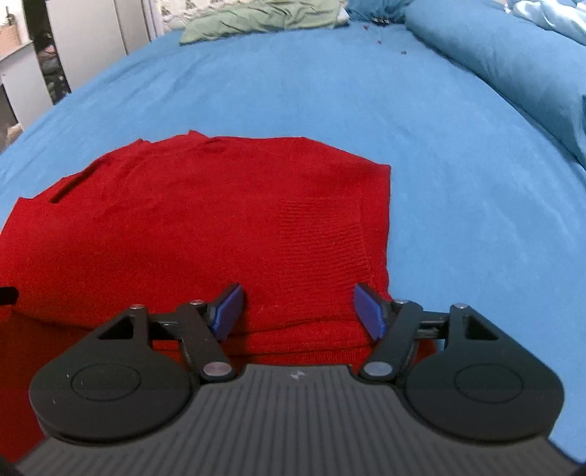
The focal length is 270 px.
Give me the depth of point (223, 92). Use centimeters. 38.1 cm
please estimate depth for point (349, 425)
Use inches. 1.7 in
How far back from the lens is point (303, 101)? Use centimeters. 33.7 cm
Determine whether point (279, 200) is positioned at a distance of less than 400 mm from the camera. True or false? true
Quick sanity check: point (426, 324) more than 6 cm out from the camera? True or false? true
